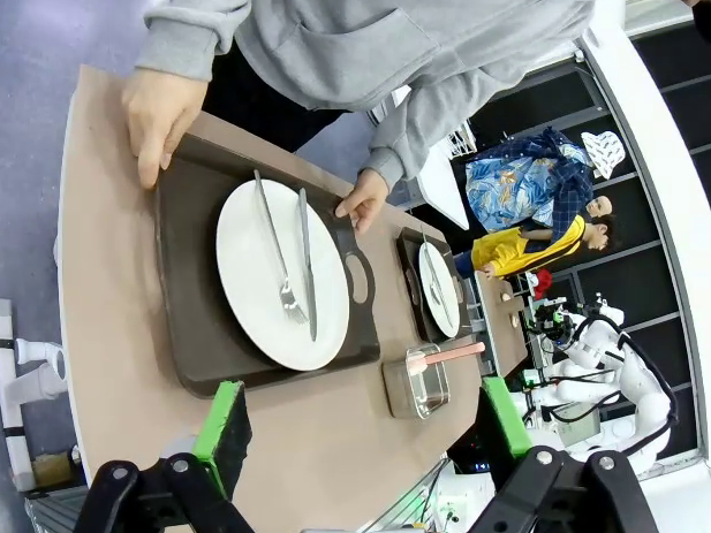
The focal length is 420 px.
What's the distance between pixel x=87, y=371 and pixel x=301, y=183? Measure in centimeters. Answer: 41.4 centimeters
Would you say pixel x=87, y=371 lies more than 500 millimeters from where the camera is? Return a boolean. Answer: False
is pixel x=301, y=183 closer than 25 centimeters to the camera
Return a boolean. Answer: False
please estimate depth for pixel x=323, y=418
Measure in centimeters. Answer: 53.9 centimeters
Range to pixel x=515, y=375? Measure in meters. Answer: 2.392 meters
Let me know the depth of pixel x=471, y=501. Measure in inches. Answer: 39.7 inches
